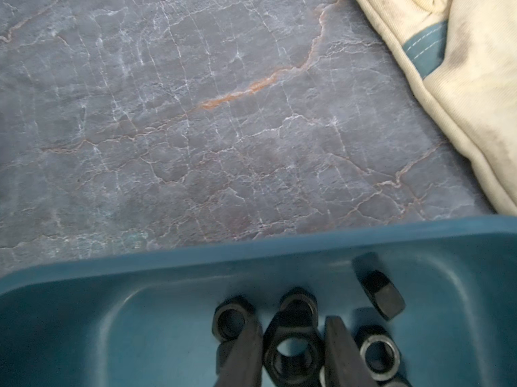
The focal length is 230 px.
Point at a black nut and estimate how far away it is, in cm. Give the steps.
Position in the image: (381, 292)
Endpoints: (372, 303), (394, 286)
Size in pixels = √((394 − 372)² + (303 − 286)²) = 28 px
Real size ≈ 1.4 cm
Depth = focal length × real size / size in pixels = 230 × 1.4 / 28 = 11.5 cm
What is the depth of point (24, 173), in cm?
15.2
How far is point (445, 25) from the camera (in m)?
0.14
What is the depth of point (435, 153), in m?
0.14
